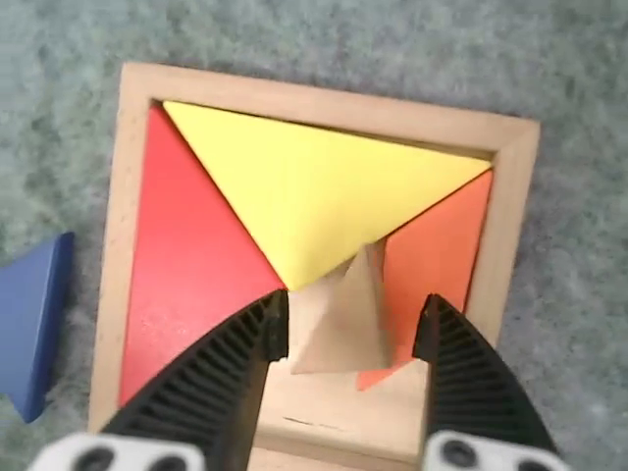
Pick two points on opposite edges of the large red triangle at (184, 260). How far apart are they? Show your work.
Physical size ≈ 4.4 cm
Opposite edges: (134, 255), (272, 270)
Apparent size = √((272 - 134)² + (270 - 255)²) = 139 px
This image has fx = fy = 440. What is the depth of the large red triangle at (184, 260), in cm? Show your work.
Depth = focal length × physical size / apparent size = 440 × 4.4 / 139 = 13.9 cm
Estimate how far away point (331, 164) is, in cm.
13.0
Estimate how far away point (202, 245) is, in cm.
13.7
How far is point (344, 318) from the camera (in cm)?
13.8
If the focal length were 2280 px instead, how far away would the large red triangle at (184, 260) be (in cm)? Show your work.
Depth = focal length × physical size / apparent size = 2280 × 4.4 / 139 = 72.2 cm
